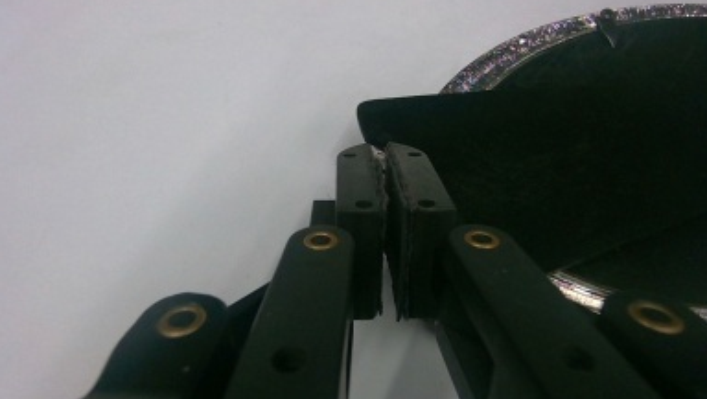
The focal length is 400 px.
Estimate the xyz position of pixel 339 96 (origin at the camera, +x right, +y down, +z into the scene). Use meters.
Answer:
(-0.005, -0.039, 0.151)

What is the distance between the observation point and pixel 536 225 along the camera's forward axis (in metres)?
0.11

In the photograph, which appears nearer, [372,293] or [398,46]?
[372,293]

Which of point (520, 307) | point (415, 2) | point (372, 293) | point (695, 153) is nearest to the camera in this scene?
point (520, 307)

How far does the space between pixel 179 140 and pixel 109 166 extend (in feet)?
0.08

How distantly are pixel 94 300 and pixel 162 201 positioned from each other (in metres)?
0.04

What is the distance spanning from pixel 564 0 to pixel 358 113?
0.12 meters

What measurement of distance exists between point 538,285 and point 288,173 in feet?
0.30

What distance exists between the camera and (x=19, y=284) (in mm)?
121

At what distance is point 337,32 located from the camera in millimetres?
169

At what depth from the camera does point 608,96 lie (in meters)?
0.13

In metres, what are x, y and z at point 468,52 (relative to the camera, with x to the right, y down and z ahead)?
(0.046, -0.059, 0.159)

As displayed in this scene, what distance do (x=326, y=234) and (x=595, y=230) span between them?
7.5 cm

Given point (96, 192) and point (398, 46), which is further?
point (398, 46)

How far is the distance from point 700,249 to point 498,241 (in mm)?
70

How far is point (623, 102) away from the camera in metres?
0.13

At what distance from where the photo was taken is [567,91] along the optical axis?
12.9 centimetres

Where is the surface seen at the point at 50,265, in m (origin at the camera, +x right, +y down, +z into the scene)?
(-0.094, 0.021, 0.123)

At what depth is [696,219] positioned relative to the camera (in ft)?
0.35

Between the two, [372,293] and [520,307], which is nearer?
[520,307]

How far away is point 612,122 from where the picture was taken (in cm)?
12.3

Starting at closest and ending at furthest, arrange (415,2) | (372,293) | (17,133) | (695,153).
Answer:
(372,293), (695,153), (17,133), (415,2)

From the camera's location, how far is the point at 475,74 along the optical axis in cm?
13.8
